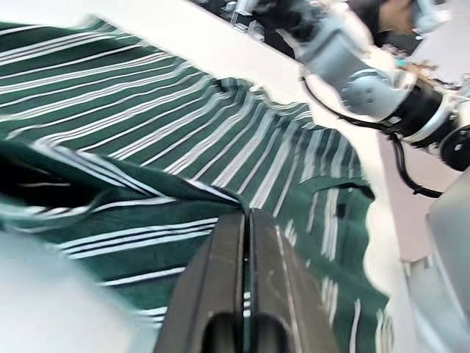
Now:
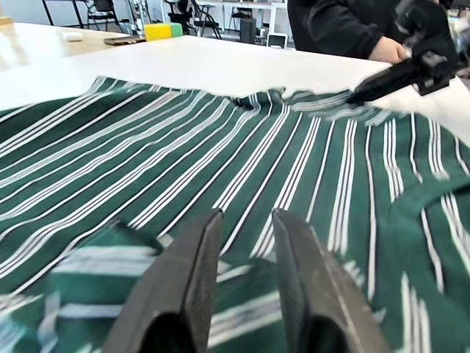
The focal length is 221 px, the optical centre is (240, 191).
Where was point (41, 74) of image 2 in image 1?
out of view
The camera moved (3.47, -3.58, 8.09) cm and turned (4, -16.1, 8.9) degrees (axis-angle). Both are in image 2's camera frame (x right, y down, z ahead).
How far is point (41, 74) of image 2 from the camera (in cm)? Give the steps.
Match in image 1: out of view, so can't triangulate
Estimated depth ~ 34.1 cm
